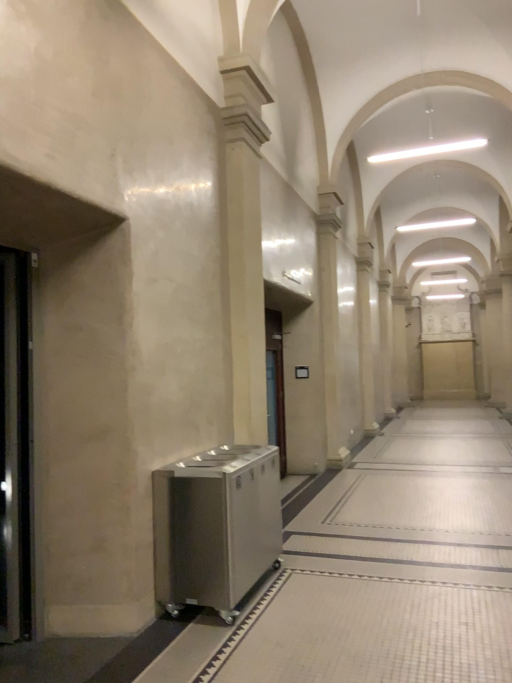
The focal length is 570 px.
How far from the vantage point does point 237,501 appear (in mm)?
3930

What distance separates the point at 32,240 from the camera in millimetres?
3697

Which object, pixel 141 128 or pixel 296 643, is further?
pixel 141 128

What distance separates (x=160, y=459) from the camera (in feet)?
13.6

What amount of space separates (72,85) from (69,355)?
1664 mm

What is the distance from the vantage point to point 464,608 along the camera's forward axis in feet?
12.5

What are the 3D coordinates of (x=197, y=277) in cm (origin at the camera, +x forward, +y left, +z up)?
(489, 50, 49)

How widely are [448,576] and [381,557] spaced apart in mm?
576

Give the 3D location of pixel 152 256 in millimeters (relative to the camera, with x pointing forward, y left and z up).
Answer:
(4137, 750, 567)

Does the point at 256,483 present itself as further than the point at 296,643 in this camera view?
Yes

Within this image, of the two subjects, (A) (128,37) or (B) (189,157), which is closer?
(A) (128,37)

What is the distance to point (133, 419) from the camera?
387 cm

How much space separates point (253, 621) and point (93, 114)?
3.40m

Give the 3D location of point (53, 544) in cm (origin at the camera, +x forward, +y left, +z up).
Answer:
(372, 132, -138)

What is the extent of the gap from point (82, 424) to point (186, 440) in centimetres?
103

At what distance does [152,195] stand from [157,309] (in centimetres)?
85

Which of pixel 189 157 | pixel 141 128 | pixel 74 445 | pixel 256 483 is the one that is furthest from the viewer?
pixel 189 157

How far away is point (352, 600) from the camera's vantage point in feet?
13.1

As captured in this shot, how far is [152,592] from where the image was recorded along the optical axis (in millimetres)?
3846

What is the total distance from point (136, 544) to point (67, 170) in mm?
2428

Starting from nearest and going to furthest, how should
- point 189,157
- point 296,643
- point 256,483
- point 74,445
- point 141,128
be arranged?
point 296,643 → point 74,445 → point 141,128 → point 256,483 → point 189,157

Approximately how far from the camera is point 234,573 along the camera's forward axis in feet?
12.6

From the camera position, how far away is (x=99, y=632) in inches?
144
